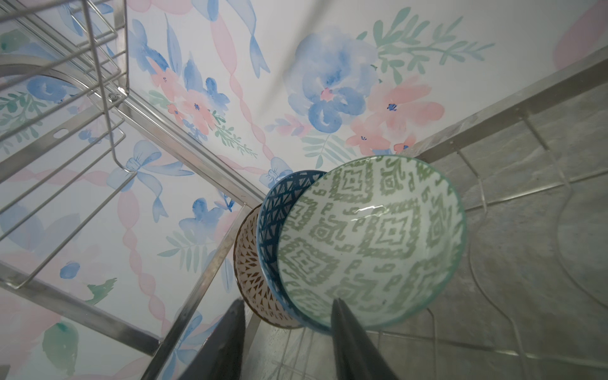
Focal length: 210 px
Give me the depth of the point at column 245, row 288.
19.0 centimeters

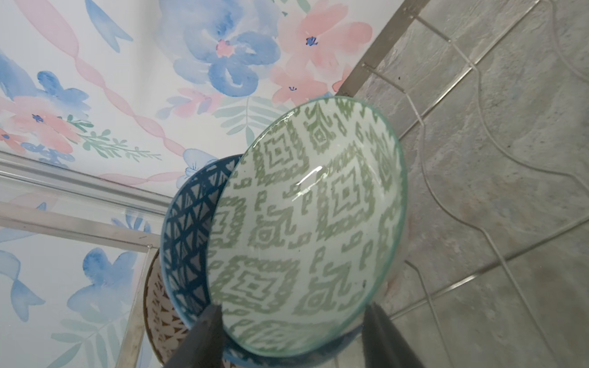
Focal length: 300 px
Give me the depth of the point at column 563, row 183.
14.3 centimeters

